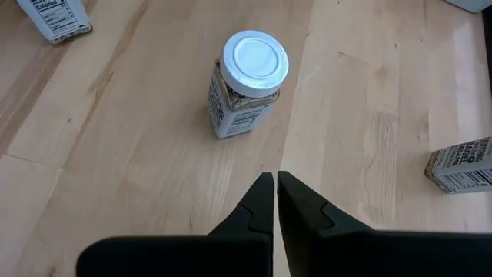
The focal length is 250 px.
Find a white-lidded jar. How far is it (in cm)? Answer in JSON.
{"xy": [251, 65], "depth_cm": 15.9}
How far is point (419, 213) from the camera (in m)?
0.28
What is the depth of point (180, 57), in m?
0.27
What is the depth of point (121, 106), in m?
0.24
